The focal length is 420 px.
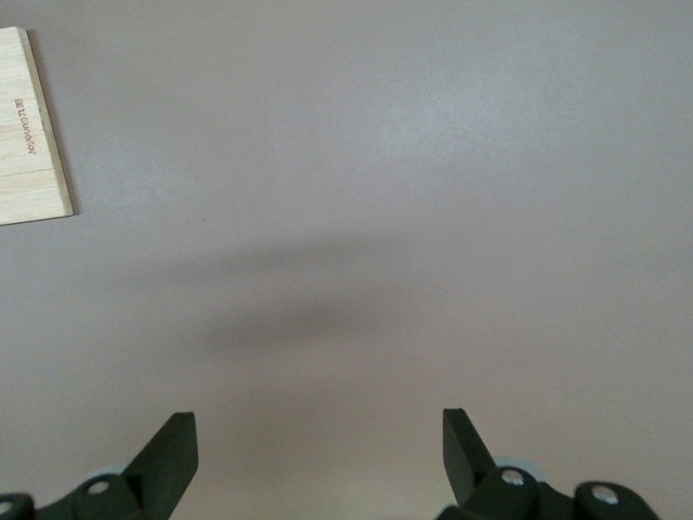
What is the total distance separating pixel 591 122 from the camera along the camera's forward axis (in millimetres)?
508

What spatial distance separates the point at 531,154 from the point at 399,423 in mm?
412

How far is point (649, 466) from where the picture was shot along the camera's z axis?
59.9 centimetres

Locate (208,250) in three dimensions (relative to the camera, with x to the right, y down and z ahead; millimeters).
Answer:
(-194, -15, 579)

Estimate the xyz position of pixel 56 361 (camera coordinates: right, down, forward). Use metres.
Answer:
(-0.446, 0.152, 0.634)

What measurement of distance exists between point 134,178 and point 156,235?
8.2cm

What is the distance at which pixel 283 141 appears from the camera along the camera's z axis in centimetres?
54.0

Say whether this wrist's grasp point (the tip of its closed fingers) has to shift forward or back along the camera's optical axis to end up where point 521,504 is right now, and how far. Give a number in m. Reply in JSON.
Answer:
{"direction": "back", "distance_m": 0.069}

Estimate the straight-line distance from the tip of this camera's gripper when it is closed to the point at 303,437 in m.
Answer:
0.512

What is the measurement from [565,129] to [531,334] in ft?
0.882

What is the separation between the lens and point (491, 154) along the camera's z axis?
52.4 centimetres

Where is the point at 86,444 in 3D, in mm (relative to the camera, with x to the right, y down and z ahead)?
(-420, 292, 662)

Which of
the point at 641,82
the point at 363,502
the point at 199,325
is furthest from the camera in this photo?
the point at 363,502

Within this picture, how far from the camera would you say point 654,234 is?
0.530 metres

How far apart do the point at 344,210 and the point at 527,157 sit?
0.240 m

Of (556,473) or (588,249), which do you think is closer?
(588,249)

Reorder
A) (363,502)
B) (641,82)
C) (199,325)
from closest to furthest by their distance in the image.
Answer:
(641,82), (199,325), (363,502)

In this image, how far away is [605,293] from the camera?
55.1 centimetres

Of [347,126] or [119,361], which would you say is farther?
[119,361]

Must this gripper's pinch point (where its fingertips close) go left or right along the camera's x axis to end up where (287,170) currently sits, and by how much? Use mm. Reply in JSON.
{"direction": "left", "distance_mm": 70}

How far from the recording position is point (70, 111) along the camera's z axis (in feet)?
1.808

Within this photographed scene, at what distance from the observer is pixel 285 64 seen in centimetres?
52.0

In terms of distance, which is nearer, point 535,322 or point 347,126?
point 347,126

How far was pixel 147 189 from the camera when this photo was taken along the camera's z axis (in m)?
0.566

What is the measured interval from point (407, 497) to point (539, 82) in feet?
2.006

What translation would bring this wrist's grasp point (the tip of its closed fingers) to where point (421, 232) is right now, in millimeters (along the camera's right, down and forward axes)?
(106, -98, 388)

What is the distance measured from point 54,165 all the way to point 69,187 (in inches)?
1.33
